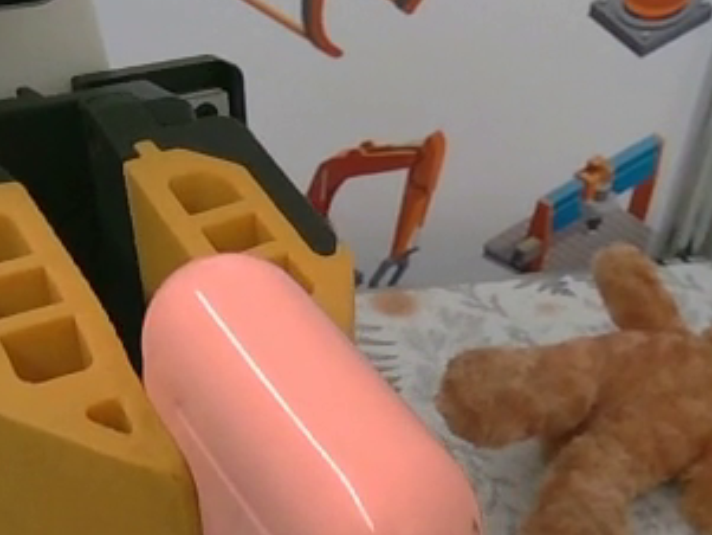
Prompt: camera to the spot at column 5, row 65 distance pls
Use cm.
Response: Maybe 18.7 centimetres.

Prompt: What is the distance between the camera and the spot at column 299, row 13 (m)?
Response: 0.736 metres from the camera.

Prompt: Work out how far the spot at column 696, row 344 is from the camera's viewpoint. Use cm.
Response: 60.4 centimetres from the camera.

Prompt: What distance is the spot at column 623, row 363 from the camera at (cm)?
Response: 57.9 centimetres from the camera.

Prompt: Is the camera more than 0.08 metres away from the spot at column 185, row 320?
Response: Yes.

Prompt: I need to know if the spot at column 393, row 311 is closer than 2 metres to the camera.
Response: Yes.

